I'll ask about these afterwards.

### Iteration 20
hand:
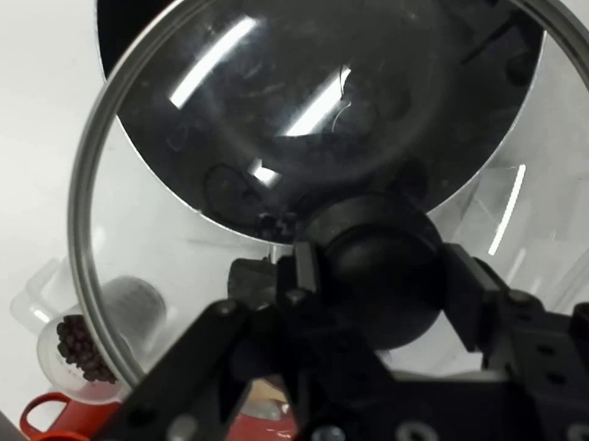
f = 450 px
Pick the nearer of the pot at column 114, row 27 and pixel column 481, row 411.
Pixel column 481, row 411

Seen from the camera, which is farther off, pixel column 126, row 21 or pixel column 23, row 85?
Pixel column 23, row 85

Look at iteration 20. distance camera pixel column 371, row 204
163mm


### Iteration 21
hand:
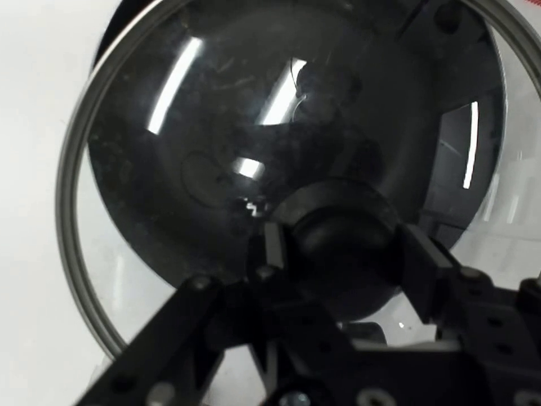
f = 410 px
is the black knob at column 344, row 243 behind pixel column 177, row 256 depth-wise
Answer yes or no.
No

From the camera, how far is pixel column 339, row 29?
189mm

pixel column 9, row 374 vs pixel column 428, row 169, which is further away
Pixel column 9, row 374


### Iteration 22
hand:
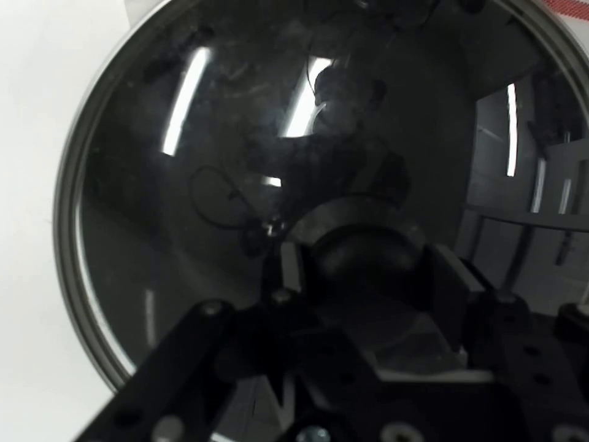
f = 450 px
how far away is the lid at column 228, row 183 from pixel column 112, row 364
101mm

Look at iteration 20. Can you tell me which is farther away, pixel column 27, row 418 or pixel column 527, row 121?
Pixel column 27, row 418

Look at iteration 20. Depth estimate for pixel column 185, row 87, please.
191mm


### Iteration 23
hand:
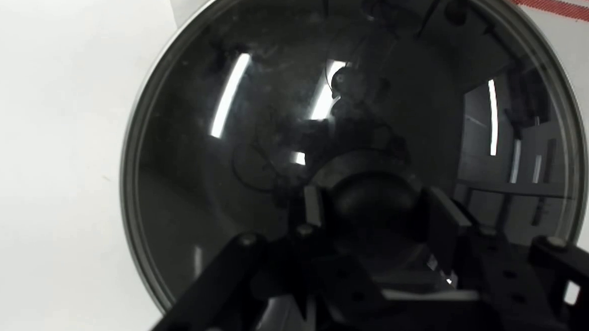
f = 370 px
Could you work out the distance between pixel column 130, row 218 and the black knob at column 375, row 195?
135mm

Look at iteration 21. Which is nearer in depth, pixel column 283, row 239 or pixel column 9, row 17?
Pixel column 283, row 239

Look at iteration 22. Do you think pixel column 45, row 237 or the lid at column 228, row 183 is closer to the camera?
The lid at column 228, row 183

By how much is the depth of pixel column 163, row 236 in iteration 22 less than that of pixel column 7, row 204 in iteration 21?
163mm

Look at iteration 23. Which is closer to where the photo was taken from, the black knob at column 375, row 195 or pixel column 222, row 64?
The black knob at column 375, row 195

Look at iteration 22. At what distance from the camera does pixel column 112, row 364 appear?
208mm

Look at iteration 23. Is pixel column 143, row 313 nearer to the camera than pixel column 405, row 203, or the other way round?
Pixel column 405, row 203

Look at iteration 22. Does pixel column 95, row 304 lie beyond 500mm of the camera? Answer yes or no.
No

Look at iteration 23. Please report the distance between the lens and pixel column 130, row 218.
204mm

